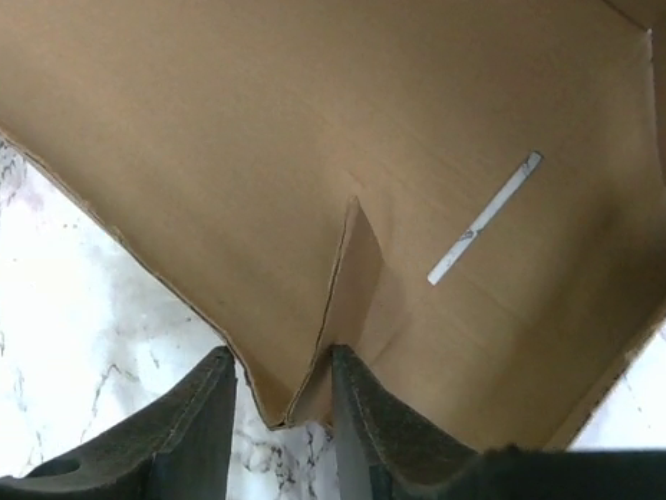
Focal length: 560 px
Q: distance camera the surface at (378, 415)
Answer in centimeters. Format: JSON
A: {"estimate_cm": 9.3}
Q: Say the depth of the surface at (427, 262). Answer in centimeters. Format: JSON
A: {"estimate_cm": 19.4}
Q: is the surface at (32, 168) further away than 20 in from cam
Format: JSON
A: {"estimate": false}
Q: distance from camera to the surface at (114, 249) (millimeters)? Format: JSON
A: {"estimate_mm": 196}
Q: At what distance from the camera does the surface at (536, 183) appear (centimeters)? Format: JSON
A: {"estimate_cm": 19.9}
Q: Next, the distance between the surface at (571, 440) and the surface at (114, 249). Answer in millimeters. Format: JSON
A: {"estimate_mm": 168}
